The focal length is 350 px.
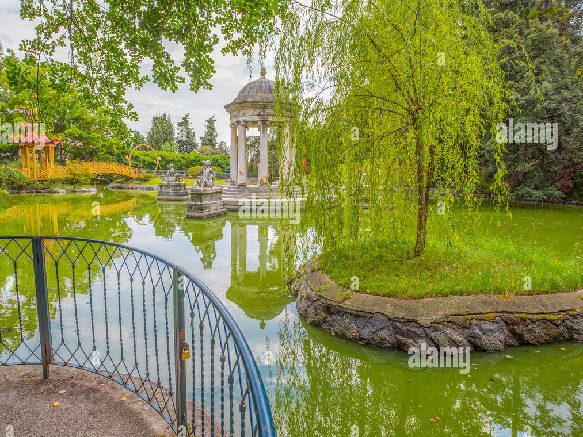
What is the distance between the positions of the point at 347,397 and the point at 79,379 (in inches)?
94.2

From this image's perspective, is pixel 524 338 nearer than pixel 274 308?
Yes

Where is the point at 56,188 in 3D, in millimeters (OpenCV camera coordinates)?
(-17227, -2186, 24230)

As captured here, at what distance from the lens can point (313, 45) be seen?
4.92m

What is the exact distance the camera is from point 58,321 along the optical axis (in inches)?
172

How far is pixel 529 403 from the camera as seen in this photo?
3.20 metres

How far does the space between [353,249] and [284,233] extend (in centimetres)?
549

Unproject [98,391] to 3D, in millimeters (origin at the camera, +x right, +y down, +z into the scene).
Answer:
(-1480, 1330, 2485)

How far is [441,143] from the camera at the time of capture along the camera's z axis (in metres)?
5.52

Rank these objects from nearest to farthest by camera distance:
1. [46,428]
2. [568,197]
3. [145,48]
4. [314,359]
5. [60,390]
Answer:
[46,428]
[60,390]
[314,359]
[145,48]
[568,197]

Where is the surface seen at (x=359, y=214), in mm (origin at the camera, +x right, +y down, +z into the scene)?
(952, -43, 5014)

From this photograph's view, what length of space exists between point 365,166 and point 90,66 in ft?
13.3

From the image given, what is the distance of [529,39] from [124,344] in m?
20.6

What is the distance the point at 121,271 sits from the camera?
21.2 feet

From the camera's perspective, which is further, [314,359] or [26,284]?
[26,284]

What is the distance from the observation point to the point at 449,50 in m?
4.80

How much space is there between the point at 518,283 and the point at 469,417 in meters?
2.48

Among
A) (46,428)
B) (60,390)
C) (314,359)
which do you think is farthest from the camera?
(314,359)

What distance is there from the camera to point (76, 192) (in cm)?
2501

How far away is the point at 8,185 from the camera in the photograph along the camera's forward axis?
69.6ft

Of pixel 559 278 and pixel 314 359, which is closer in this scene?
pixel 314 359

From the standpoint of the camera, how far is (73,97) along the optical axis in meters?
4.60

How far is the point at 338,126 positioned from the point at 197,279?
3.54 metres
